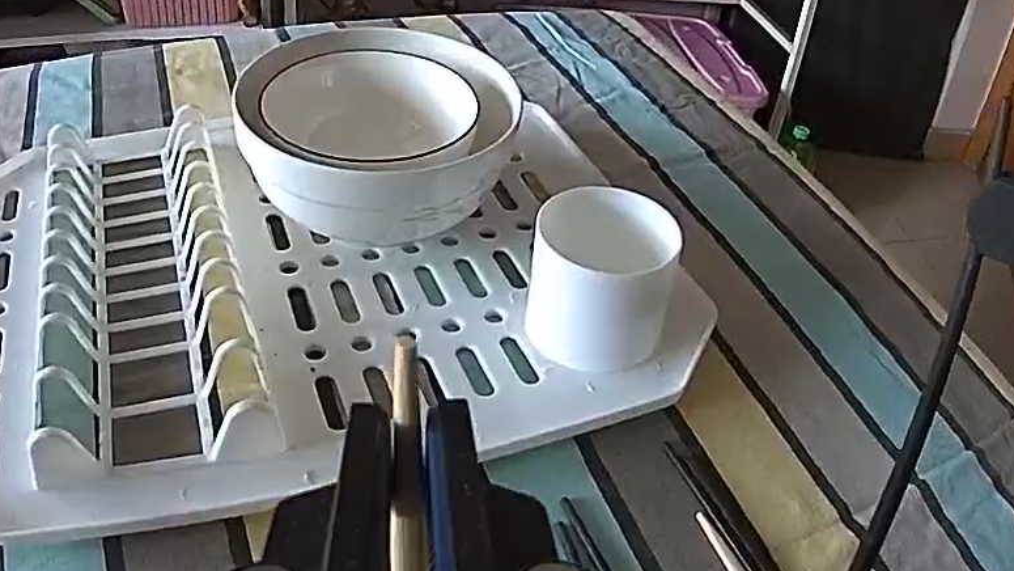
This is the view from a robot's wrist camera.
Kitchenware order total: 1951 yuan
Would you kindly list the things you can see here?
I can see a white dish rack, two nested bowls, a white cup, some thin sticks, a striped cloth, a black gripper and, in the background, a pink container and a green bottle.

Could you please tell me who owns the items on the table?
Sorry, the photo can't show that.

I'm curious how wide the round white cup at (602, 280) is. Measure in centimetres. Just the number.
6.6

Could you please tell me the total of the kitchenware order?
It is 1951 yuan.

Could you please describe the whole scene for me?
A table covered with a striped cloth holds a white rack with slots and a row of dividers, and some white dishware rests on it. In the foreground, a black gripper holds a thin, light-coloured stick, and more thin sticks lie on the cloth nearby. Behind the table are a tiled floor and some household items.

